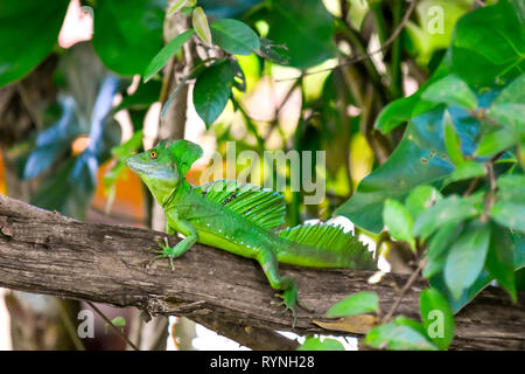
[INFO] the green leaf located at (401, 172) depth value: 0.832 m
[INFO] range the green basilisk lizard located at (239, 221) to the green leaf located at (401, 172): 0.177 m
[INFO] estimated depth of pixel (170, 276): 0.833 m
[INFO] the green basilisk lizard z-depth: 0.927 m
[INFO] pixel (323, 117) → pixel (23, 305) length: 0.456 m
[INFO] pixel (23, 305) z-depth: 1.245 m
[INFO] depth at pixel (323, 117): 1.245 m
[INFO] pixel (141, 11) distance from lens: 1.091 m
